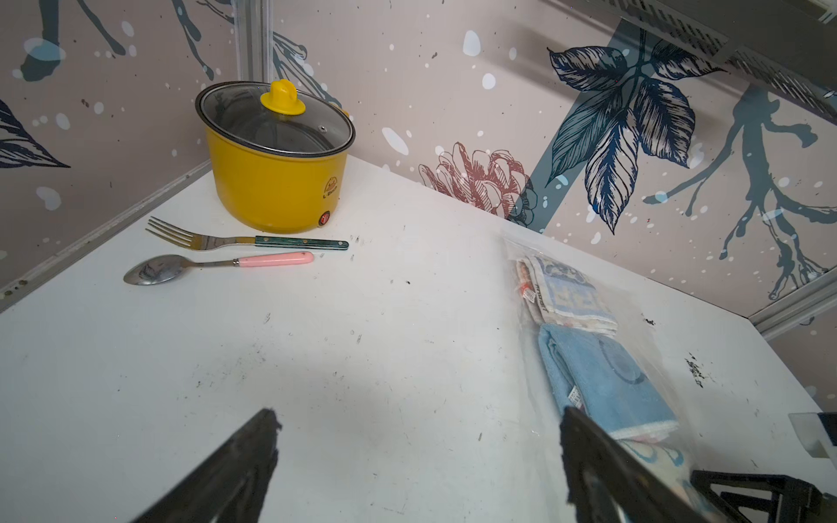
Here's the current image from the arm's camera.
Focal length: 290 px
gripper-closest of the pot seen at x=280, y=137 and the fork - The pot
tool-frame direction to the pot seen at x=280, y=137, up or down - Up
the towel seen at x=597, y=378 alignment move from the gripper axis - 22.2 cm to the right; 20.0 cm down
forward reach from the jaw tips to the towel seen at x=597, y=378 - 19.5 cm
